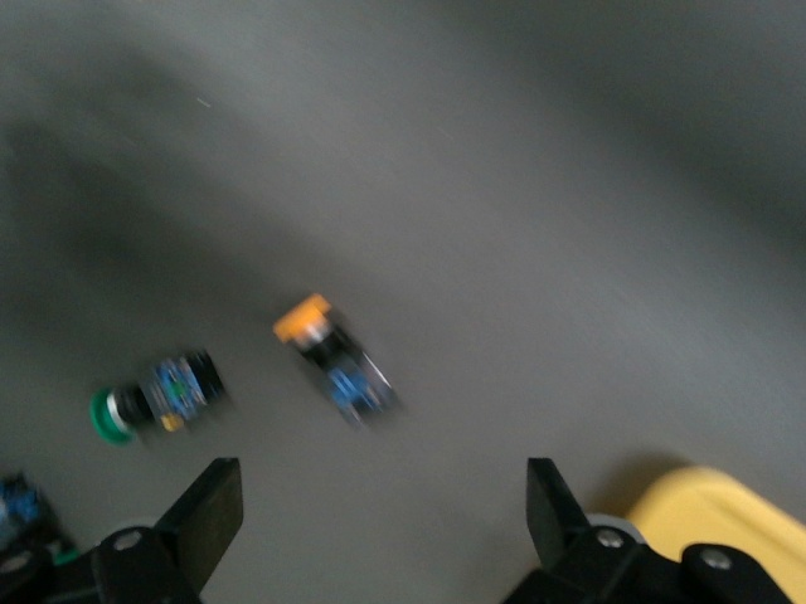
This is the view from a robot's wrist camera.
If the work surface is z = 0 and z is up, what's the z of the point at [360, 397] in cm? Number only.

3.2

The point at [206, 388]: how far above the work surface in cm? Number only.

1.8

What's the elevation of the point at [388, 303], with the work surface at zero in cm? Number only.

0.0

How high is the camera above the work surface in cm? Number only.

33.2

